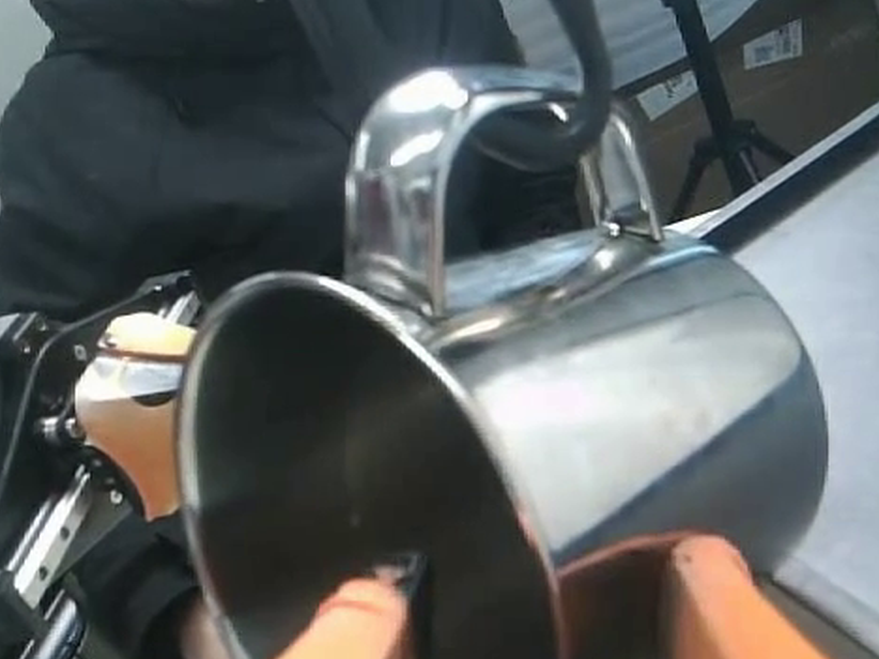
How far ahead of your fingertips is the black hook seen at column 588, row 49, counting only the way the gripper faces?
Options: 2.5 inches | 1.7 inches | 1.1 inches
1.1 inches
